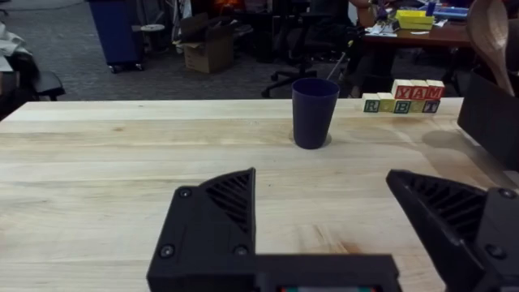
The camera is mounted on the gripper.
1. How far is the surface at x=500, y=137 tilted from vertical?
About 8°.
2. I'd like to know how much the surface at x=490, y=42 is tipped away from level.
About 54°.
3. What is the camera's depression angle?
About 36°.
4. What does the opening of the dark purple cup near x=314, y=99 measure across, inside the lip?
About 0.069 m.
